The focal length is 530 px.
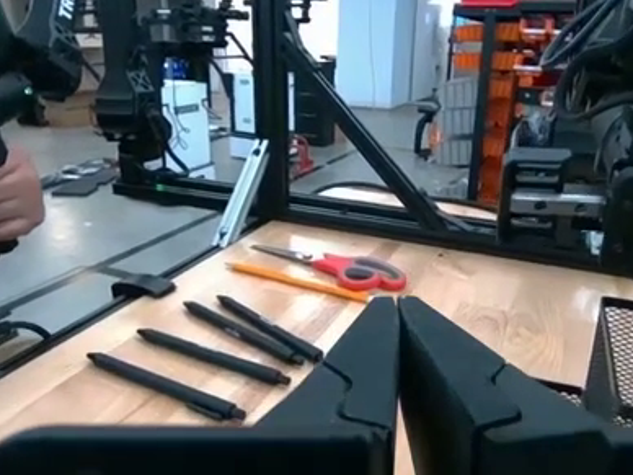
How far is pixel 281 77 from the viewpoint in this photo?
2.114ft

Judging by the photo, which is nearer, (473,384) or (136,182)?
(473,384)

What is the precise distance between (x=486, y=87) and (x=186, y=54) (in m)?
1.985

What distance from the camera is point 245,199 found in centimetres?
65.2

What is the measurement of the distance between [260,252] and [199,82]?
3.057 m

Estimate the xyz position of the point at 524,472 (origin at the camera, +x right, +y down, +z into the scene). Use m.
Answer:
(0.018, 0.021, 0.046)

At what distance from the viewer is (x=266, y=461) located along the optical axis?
35 mm

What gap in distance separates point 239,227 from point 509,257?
316mm

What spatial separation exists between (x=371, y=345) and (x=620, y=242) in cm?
23.0

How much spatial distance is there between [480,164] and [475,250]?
76.01 inches

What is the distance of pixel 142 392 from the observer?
1.228 ft

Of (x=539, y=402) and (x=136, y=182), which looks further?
(x=136, y=182)

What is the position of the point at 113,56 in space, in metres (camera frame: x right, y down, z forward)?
(-0.270, -0.241, 0.710)

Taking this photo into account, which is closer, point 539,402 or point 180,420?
point 539,402

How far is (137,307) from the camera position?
0.488 meters

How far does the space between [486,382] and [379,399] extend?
0.014m

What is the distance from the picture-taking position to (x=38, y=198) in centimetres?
39.2

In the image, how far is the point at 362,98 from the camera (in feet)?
15.798

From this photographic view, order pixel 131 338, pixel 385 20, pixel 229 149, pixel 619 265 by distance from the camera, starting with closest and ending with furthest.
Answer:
pixel 619 265
pixel 131 338
pixel 229 149
pixel 385 20

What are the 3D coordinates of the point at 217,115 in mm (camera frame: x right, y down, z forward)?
(-672, -839, 3645)

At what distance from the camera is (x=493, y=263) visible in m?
0.570

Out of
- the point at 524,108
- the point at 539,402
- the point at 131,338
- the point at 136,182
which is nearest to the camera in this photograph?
the point at 539,402

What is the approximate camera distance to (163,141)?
80.8 cm
